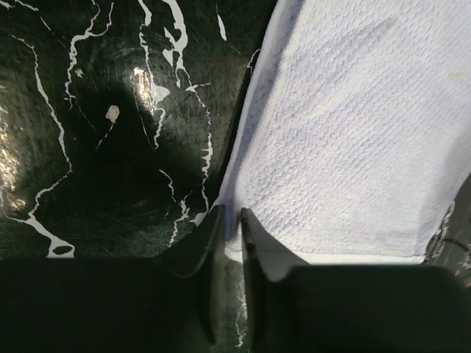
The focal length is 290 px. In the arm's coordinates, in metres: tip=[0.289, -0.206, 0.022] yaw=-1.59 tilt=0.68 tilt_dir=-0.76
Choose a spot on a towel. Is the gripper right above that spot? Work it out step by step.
Towel: pixel (350, 165)
Where the gripper would land: (225, 209)
Gap right in the picture: about 0.089 m
Gap up in the picture: about 0.013 m
Picture right, in the arm's axes = (cos(yaw), sin(yaw)) = (cos(-1.59), sin(-1.59)) = (-0.019, -1.000)
Picture up, in the arm's axes = (-sin(yaw), cos(yaw)) = (1.000, -0.019)
Move = gap right * picture right + gap up * picture up = 0.089 * (-0.019, -1.000) + 0.013 * (1.000, -0.019) = (0.011, -0.089) m
New position = tip + move = (0.289, -0.206) + (0.011, -0.089) = (0.300, -0.295) m
Distance to move = sqrt(0.011^2 + (-0.089)^2) = 0.090 m
Lined up (within 0.02 m)? 0.090 >= 0.02, so no
